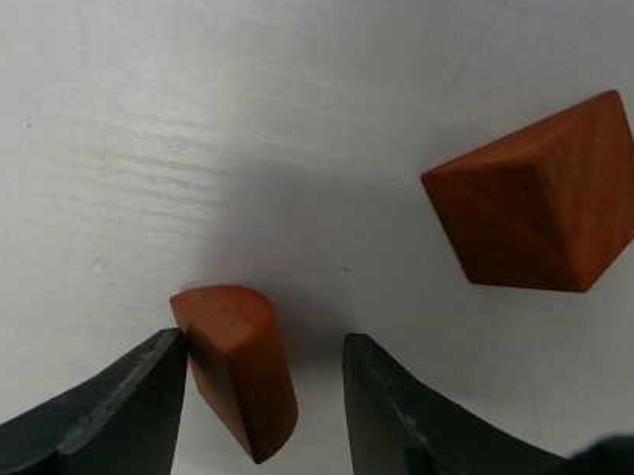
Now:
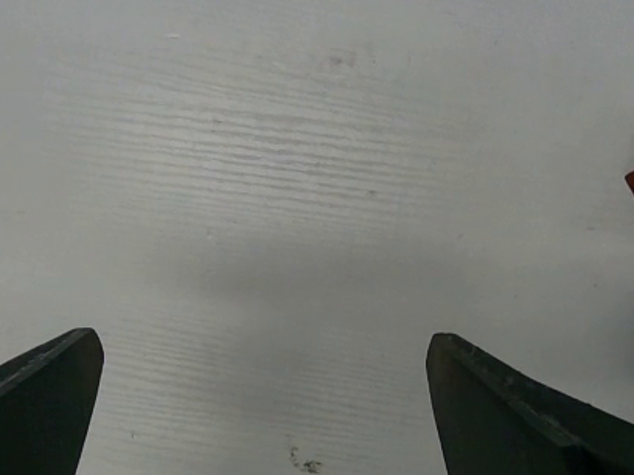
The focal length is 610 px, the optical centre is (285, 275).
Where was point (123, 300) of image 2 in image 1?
out of view
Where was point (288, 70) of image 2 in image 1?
out of view
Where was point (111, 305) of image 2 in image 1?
out of view
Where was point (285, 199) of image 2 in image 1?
out of view
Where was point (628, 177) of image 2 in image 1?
[423, 180]
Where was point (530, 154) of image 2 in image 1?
[216, 118]
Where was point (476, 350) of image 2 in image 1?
on the gripper
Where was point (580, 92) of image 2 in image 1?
out of view
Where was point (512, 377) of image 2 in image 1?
on the gripper
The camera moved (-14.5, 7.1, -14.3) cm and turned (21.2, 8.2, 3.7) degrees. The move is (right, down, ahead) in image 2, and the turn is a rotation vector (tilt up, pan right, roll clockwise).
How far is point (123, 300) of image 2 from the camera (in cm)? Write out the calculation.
Same point in image 1: out of view, so can't triangulate
Depth: about 27.6 cm
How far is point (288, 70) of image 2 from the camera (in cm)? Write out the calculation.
Same point in image 1: out of view, so can't triangulate
Depth: about 26.8 cm
